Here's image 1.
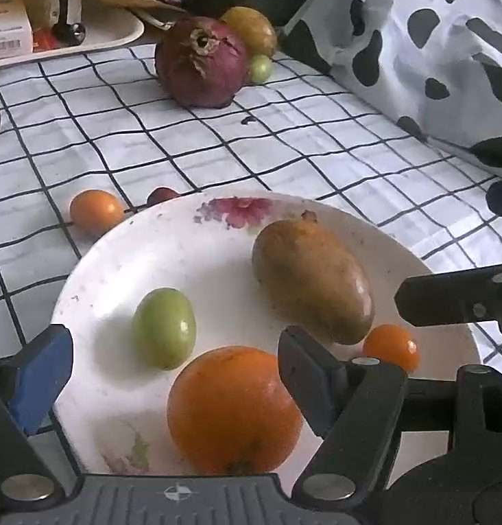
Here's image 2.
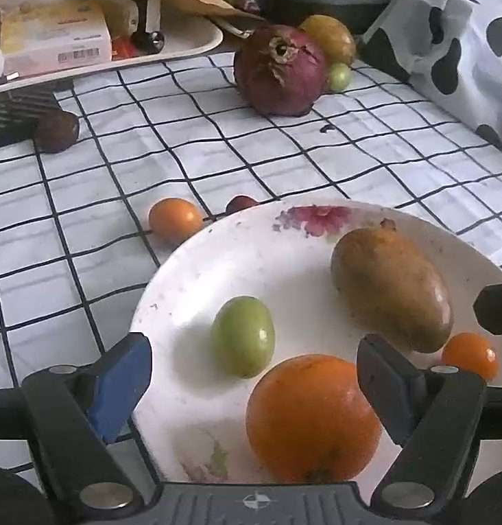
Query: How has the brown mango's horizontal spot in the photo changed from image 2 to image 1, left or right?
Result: Left
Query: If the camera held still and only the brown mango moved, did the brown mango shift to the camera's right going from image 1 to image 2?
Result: Yes
